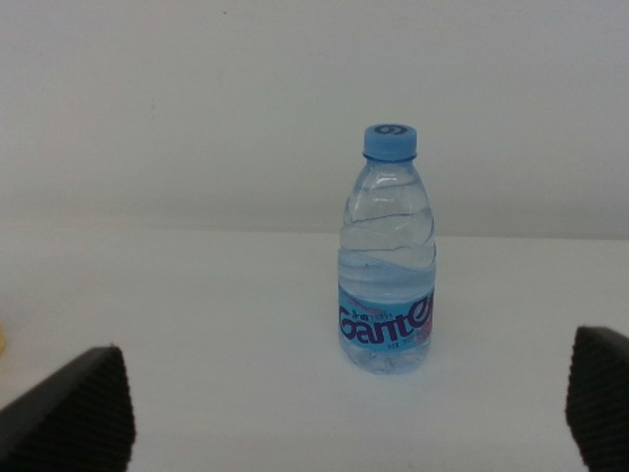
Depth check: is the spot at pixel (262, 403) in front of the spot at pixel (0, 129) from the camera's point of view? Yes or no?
yes
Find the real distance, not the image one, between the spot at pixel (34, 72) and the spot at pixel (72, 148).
8.4 cm
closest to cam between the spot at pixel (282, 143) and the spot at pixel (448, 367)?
the spot at pixel (448, 367)
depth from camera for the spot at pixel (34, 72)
61.5 cm
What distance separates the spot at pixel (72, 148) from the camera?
64.8 cm
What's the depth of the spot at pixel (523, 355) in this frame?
41.8 cm
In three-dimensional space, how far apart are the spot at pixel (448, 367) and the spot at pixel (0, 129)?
53.3 cm
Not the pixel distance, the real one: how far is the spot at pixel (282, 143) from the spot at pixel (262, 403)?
32.2 cm
